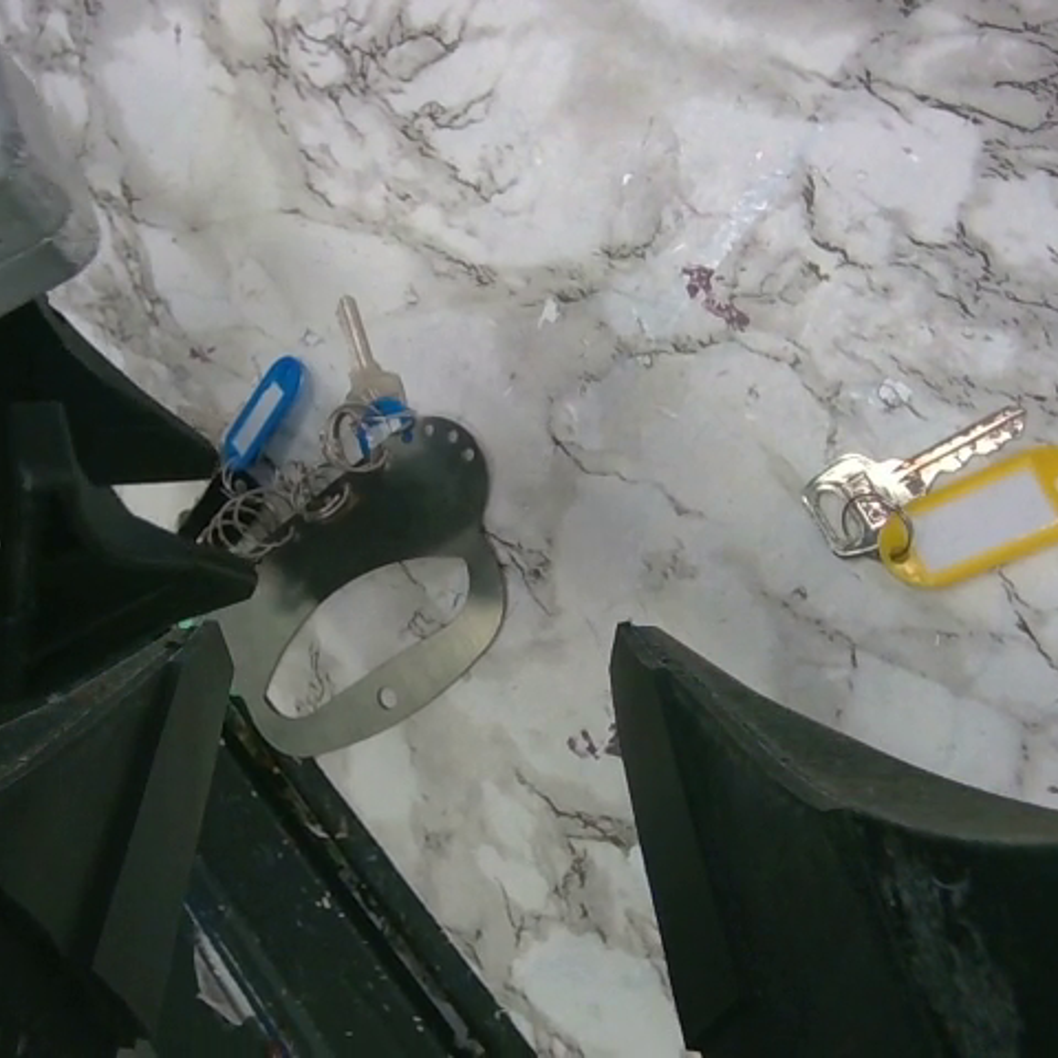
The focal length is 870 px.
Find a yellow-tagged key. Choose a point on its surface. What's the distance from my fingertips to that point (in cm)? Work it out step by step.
Where the fingertips would meet: pixel (413, 648), depth ≈ 14.9 cm
Yellow-tagged key: pixel (1041, 497), depth ≈ 20.0 cm
Forward = object depth − fingertip depth = 20.0 − 14.9 = 5.1 cm
Right of the fingertips ≈ 14.5 cm
Down from the fingertips ≈ -2.8 cm
Straight-line distance = √(forward² + right² + down²) = √(5.1² + 14.5² + (-2.8)²) = 15.6 cm
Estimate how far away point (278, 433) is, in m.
0.33
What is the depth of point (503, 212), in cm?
27.7
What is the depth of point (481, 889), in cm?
28.0
